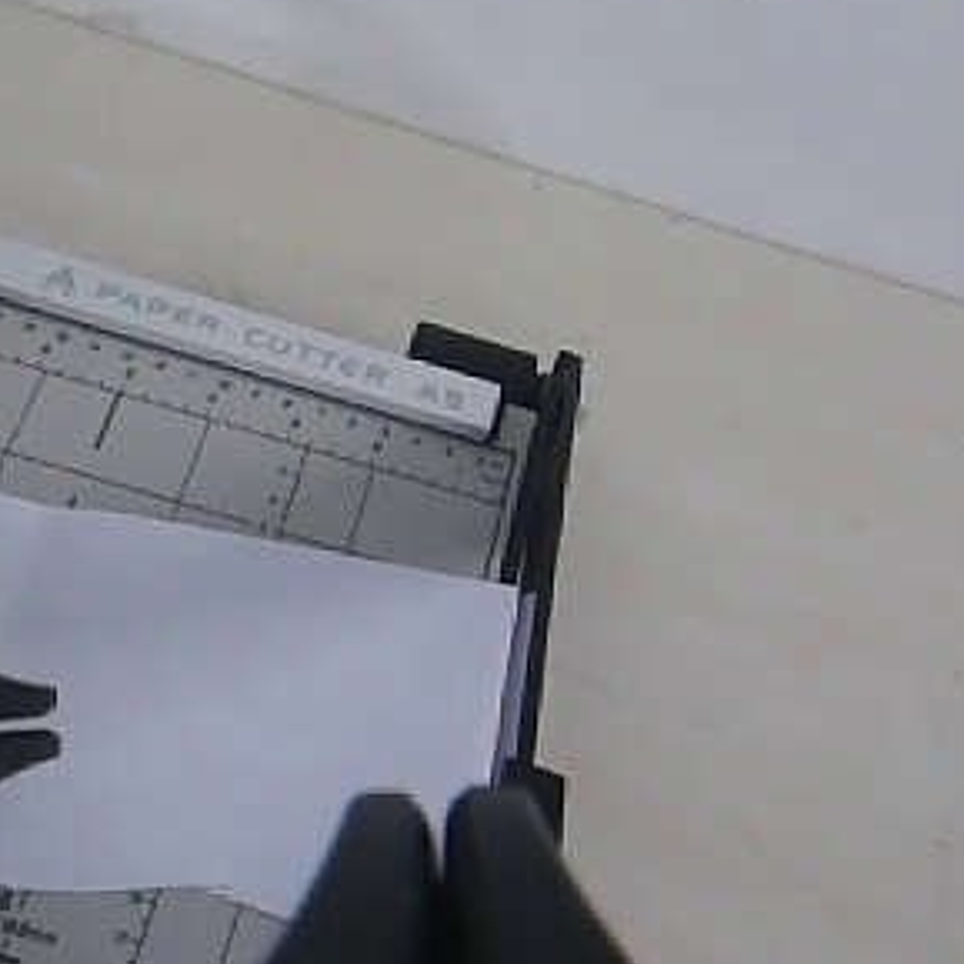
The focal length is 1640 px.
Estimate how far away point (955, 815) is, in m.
0.503
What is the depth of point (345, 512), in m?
0.479
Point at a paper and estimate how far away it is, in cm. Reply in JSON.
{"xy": [251, 685], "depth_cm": 44.4}
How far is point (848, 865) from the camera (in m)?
0.488
